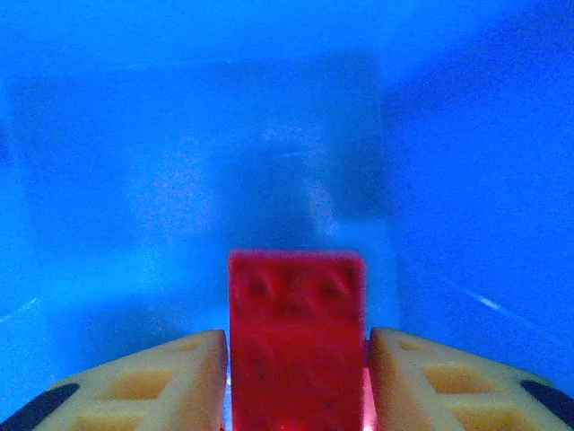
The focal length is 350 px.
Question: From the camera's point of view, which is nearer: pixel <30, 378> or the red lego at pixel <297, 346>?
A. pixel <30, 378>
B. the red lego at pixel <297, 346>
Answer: B

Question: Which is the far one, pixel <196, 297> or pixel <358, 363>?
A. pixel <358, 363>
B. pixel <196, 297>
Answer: B

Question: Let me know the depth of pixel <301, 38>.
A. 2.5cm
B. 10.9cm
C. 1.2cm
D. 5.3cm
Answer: B

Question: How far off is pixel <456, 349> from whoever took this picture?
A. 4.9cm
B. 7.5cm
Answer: B

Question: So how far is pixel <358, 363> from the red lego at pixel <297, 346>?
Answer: 1.4cm

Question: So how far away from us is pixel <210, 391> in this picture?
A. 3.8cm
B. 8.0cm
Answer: B

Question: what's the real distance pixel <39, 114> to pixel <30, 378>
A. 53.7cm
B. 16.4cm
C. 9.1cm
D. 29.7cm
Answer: C

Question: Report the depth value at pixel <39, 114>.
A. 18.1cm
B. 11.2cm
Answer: B

